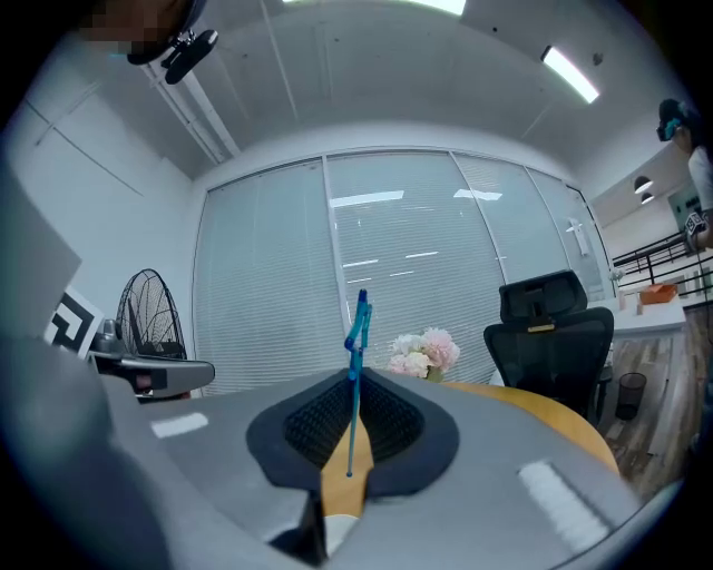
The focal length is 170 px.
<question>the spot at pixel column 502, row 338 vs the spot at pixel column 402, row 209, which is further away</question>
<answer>Between the spot at pixel column 402, row 209 and the spot at pixel column 502, row 338, the one that lies farther from the camera is the spot at pixel column 402, row 209.</answer>
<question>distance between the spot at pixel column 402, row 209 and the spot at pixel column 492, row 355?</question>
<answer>The spot at pixel column 492, row 355 lies at a distance from the spot at pixel column 402, row 209 of about 99.1 cm.</answer>
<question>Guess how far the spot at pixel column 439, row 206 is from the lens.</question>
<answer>The distance from the camera to the spot at pixel column 439, row 206 comes out to 107.1 cm.</answer>
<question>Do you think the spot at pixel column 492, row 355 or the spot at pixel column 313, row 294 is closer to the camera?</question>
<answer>The spot at pixel column 492, row 355 and the spot at pixel column 313, row 294 differ in depth, and the closer of them is the spot at pixel column 492, row 355.</answer>
